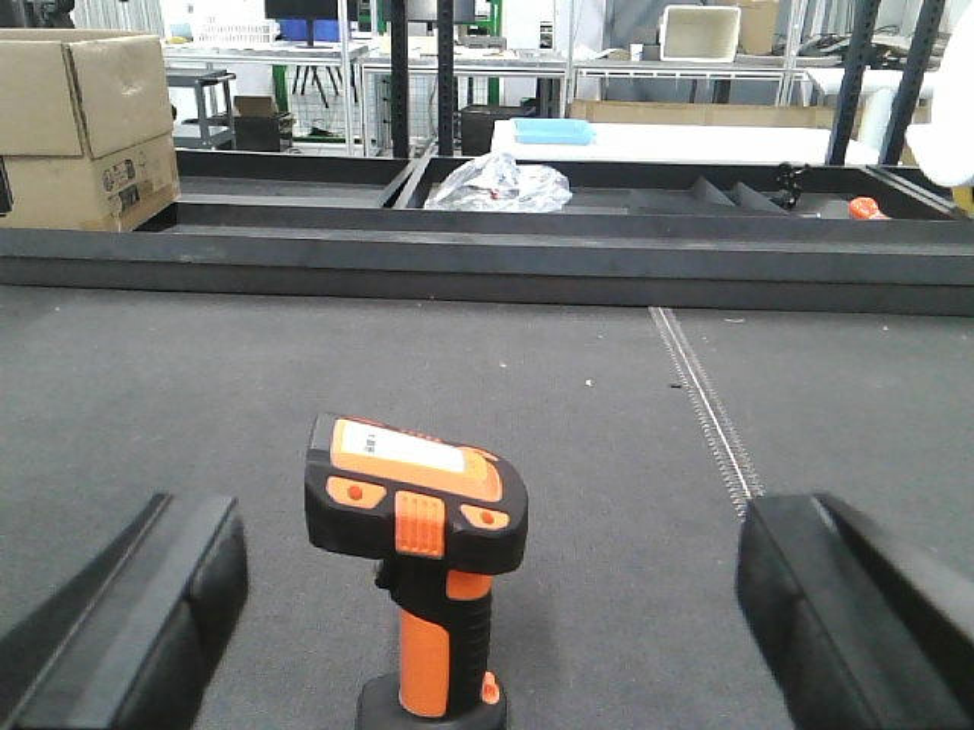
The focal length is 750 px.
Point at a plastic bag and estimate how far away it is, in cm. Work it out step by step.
Position in the image: (489, 183)
Edges: (445, 180), (569, 184)
Apparent size = √((569 - 445)² + (184 - 180)²) = 124 px
True size ≈ 27.8 cm
Depth = focal length · true size / apparent size = 750 · 27.8 / 124 = 168.1 cm
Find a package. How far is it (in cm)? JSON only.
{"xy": [85, 120], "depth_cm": 93.5}
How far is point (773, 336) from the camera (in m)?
0.870
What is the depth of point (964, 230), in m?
1.150
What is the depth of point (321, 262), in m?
0.945
